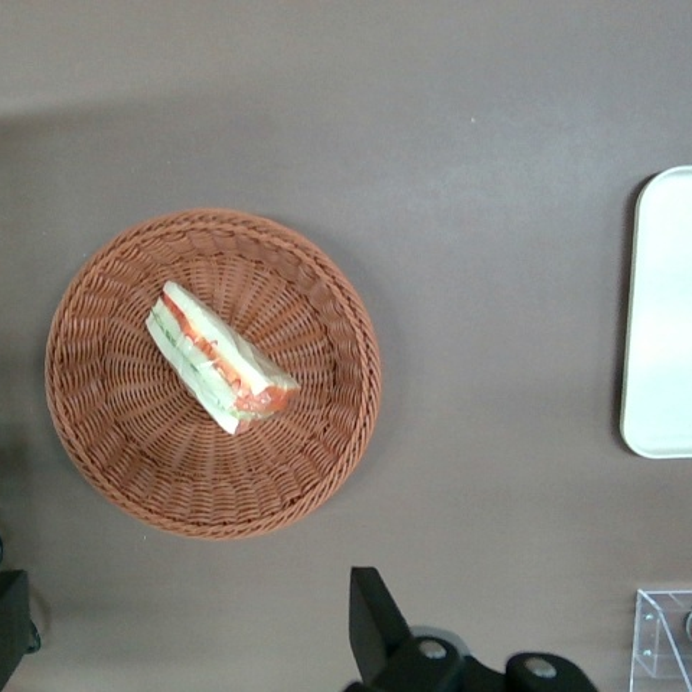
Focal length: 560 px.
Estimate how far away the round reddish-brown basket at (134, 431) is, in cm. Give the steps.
Actual size ≈ 29.0 cm
Opposite edges: (46, 374), (379, 374)
Size in the image = 379 - 46 = 333 px
Depth = focal length * actual size / size in the image = 560 * 29.0 / 333 = 48.8 cm
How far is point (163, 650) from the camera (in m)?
0.591
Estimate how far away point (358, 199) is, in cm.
50.5
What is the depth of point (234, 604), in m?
0.578
